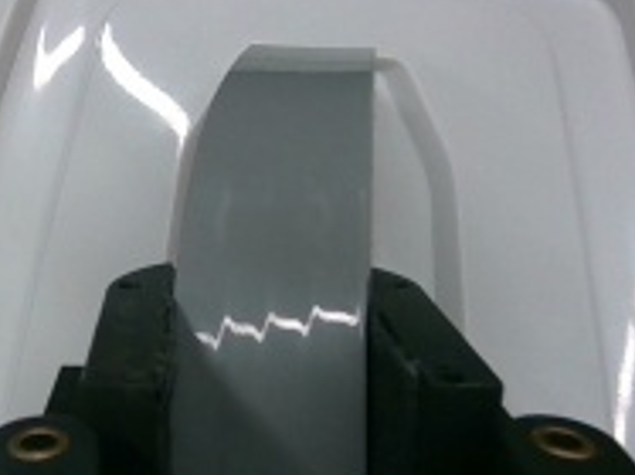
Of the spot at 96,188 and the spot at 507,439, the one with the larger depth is the spot at 96,188.
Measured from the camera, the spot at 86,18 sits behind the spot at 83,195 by 2.8 centimeters.
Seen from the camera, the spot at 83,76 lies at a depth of 16.4 centimeters.
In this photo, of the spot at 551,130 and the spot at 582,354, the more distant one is the spot at 551,130.
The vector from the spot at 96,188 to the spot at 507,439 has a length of 10.2 centimeters.
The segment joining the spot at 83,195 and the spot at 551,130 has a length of 10.2 centimeters.
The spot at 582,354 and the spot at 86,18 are 12.9 centimeters apart.
